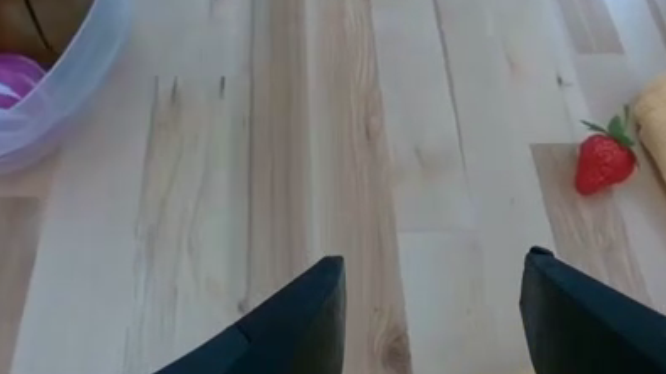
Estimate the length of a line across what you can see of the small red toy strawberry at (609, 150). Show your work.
Physical span ≈ 2.7 cm
Endpoints: (578, 154), (630, 149)
Span in pixels = √((630 − 578)² + (154 − 149)²) = 52 px
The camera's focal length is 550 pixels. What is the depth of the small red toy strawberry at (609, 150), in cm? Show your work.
Depth = focal length × physical span / span in pixels = 550 × 2.7 / 52 = 28.6 cm
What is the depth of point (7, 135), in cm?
24.3
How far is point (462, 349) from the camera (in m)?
0.26
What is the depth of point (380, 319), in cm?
26.6
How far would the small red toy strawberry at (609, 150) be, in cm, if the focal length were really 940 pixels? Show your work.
Depth = focal length × physical span / span in pixels = 940 × 2.7 / 52 = 48.8 cm
